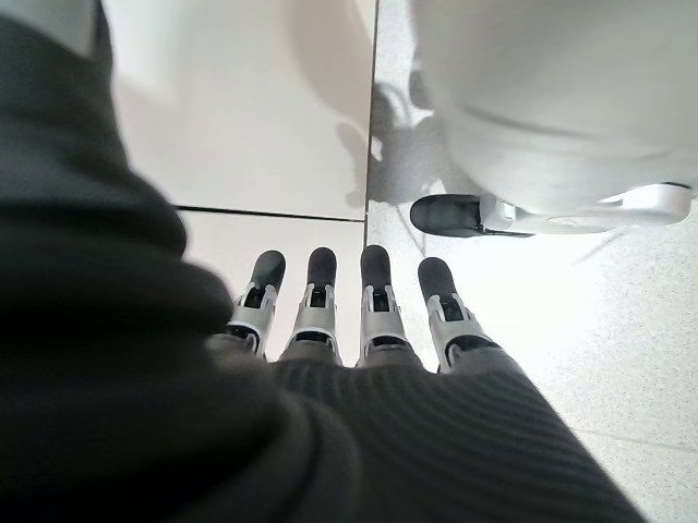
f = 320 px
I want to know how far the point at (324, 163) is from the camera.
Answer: approximately 34.4 cm
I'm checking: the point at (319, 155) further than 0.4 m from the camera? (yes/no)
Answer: no
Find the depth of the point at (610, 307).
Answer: approximately 43.3 cm
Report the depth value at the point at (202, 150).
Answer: approximately 18.7 cm
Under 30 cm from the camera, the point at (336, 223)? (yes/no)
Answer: no
